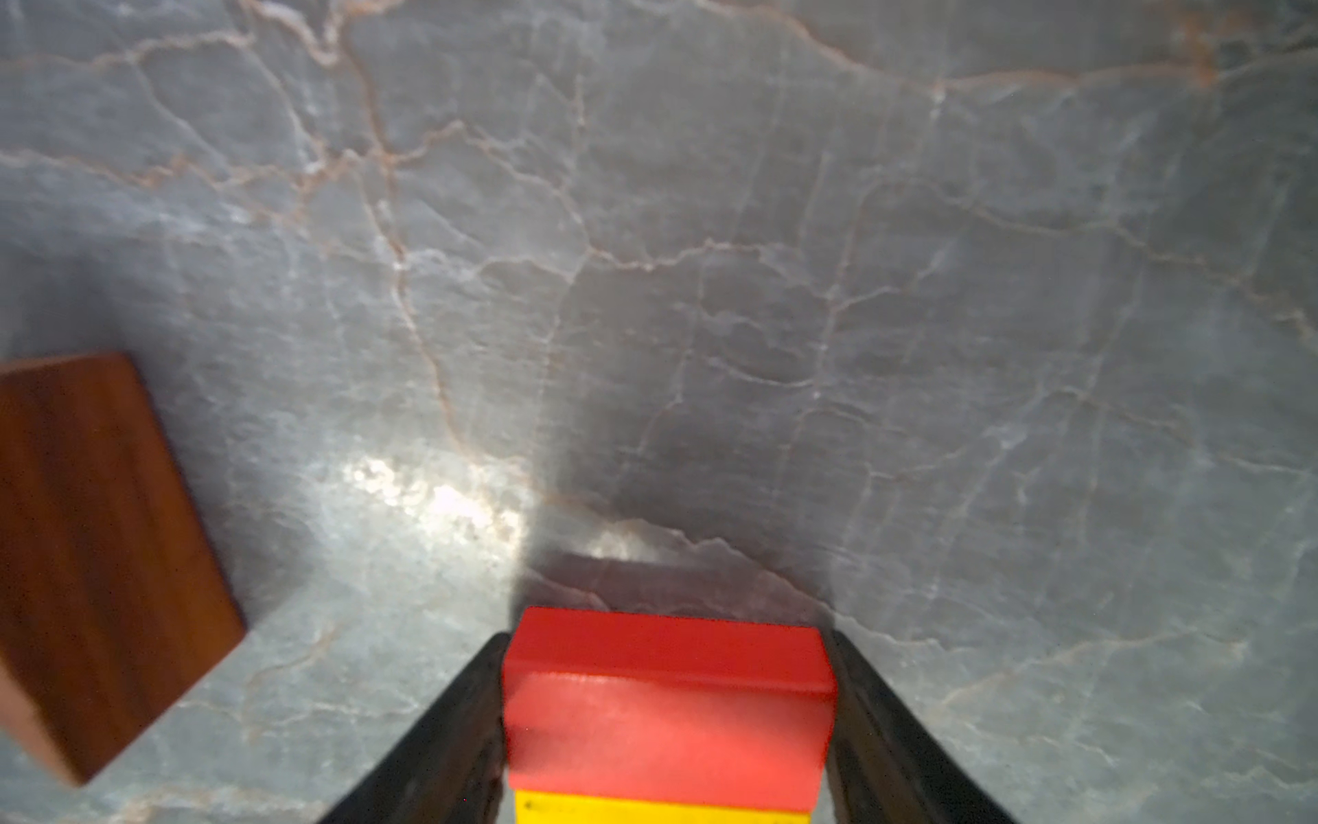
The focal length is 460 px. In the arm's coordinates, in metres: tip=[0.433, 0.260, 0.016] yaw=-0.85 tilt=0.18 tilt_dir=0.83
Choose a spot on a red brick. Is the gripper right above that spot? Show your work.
Red brick: pixel (666, 728)
Spot straight below the gripper: (661, 667)
Gap right in the image ~ 0.001 m
Gap up in the image ~ 0.002 m
Image right, in the arm's axes = (cos(yaw), sin(yaw)) = (cos(-0.85), sin(-0.85)) = (0.660, -0.751)
Image up, in the arm's axes = (-sin(yaw), cos(yaw)) = (0.751, 0.660)
Move = gap right * image right + gap up * image up = 0.001 * (0.660, -0.751) + 0.002 * (0.751, 0.660) = (0.002, 0.001) m
Target = tip + move = (0.433, 0.260) + (0.002, 0.001) = (0.435, 0.261) m
Distance to move = sqrt(0.002**2 + 0.001**2) = 0.002 m
Lined up (within 0.02 m)? 0.002 < 0.02, so yes
